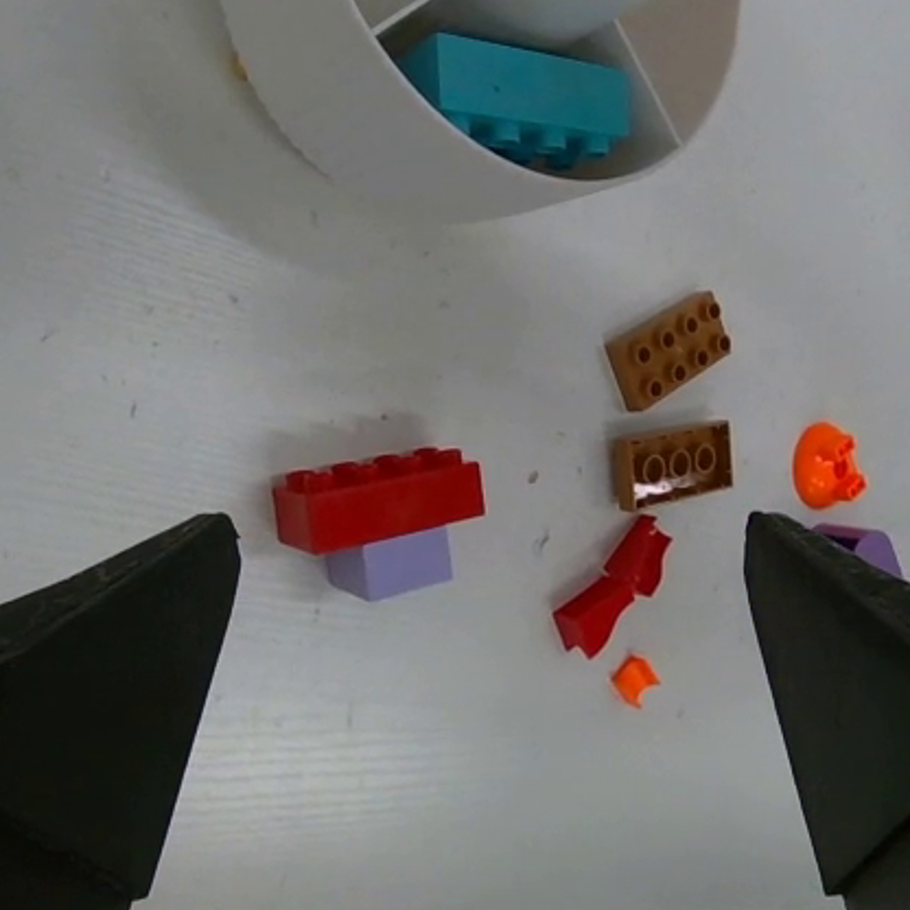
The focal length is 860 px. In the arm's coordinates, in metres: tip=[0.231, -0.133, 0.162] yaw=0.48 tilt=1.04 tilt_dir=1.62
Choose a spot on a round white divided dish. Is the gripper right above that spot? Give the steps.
Round white divided dish: at (316, 55)
Spot straight below the gripper: (221, 493)
Error right in the picture ≈ 0.002 m
Error up in the picture ≈ 0.114 m
Picture right, in the arm's axes = (cos(yaw), sin(yaw)) = (cos(0.48), sin(0.48)) = (0.887, 0.462)
Picture up, in the arm's axes = (-sin(yaw), cos(yaw)) = (-0.462, 0.887)
Move = error right × picture right + error up × picture up = 0.002 × (0.887, 0.462) + 0.114 × (-0.462, 0.887) = (-0.051, 0.102) m
Target = tip + move = (0.231, -0.133) + (-0.051, 0.102) = (0.180, -0.031) m
Length of the move = √((-0.051)² + 0.102²) = 0.114 m
Lined up (within 0.02 m)? 0.114 ≥ 0.02, so no
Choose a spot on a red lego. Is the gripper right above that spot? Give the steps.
Red lego: at (348, 504)
Spot straight below the gripper: (221, 493)
Error right in the picture ≈ 0.031 m
Error up in the picture ≈ -0.004 m
Picture right, in the arm's axes = (cos(yaw), sin(yaw)) = (cos(0.48), sin(0.48)) = (0.887, 0.462)
Picture up, in the arm's axes = (-sin(yaw), cos(yaw)) = (-0.462, 0.887)
Move = error right × picture right + error up × picture up = 0.031 × (0.887, 0.462) + (-0.004) × (-0.462, 0.887) = (0.029, 0.011) m
Target = tip + move = (0.231, -0.133) + (0.029, 0.011) = (0.260, -0.122) m
Length of the move = √(0.029² + 0.011²) = 0.031 m
Lined up (within 0.02 m)? 0.031 ≥ 0.02, so no
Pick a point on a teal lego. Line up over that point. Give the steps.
Teal lego: at (523, 103)
Spot straight below the gripper: (221, 493)
Error right in the picture ≈ 0.052 m
Error up in the picture ≈ 0.107 m
Picture right, in the arm's axes = (cos(yaw), sin(yaw)) = (cos(0.48), sin(0.48)) = (0.887, 0.462)
Picture up, in the arm's axes = (-sin(yaw), cos(yaw)) = (-0.462, 0.887)
Move = error right × picture right + error up × picture up = 0.052 × (0.887, 0.462) + 0.107 × (-0.462, 0.887) = (-0.003, 0.119) m
Target = tip + move = (0.231, -0.133) + (-0.003, 0.119) = (0.228, -0.014) m
Length of the move = √((-0.003)² + 0.119²) = 0.119 m
Lined up before moving (within 0.02 m)? 0.119 ≥ 0.02, so no
